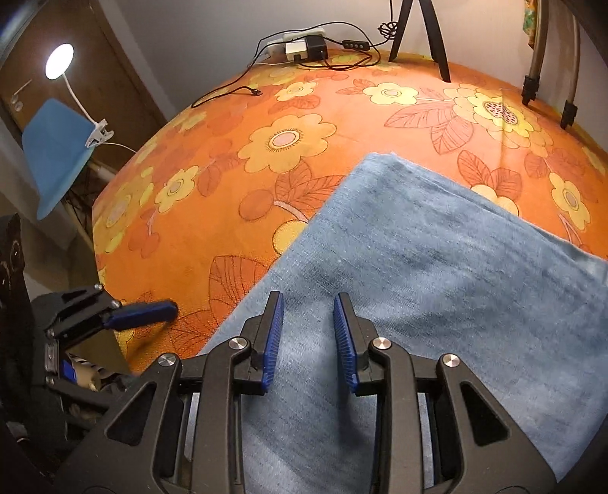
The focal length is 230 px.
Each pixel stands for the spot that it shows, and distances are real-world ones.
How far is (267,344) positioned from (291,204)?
0.12 meters

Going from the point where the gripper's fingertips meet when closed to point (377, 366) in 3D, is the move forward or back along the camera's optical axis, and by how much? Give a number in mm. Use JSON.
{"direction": "back", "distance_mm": 57}

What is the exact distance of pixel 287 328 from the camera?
12.4cm

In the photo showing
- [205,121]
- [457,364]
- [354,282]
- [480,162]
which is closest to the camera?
[457,364]

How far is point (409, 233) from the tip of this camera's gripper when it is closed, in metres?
0.07

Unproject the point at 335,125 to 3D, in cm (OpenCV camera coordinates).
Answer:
(3.4, -12.4, 23.0)

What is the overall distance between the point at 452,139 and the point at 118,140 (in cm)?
165.7

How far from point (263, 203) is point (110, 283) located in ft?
0.70

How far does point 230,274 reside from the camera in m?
0.17

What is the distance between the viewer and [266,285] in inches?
5.55

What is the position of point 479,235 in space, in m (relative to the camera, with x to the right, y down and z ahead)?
(0.110, -0.004, 0.117)

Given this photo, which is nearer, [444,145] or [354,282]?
[354,282]

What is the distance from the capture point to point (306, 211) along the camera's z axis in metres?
0.18

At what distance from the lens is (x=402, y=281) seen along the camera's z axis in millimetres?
121

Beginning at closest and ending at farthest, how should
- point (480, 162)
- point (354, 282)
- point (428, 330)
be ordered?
point (428, 330) < point (354, 282) < point (480, 162)

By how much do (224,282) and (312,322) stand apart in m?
0.08

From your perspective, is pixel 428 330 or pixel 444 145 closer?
pixel 428 330

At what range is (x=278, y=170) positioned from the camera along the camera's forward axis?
0.21 m

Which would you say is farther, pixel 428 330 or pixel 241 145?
pixel 241 145

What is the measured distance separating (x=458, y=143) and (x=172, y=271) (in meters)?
0.29

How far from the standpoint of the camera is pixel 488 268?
0.11 metres

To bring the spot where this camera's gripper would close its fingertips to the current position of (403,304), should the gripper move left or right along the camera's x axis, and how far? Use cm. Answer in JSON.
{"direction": "right", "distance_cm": 5.2}

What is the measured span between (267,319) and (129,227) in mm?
266

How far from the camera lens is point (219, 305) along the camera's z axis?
15.7 centimetres

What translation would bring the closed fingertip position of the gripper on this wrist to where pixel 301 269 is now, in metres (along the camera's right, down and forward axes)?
(-0.003, -0.020, 0.013)

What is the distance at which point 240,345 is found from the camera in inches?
3.07

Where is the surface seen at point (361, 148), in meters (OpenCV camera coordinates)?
(0.053, -0.086, 0.201)
